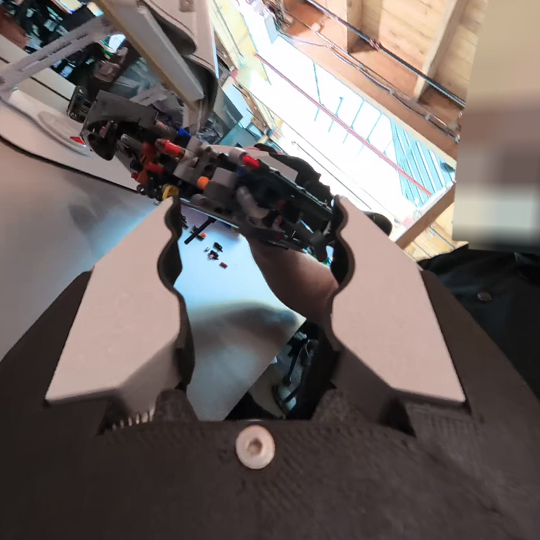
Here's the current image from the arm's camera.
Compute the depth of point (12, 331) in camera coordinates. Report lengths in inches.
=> 6.0
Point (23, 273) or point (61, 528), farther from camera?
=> point (23, 273)
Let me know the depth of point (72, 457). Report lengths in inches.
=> 2.0
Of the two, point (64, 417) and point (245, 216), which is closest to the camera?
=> point (64, 417)
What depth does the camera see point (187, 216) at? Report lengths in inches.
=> 22.4
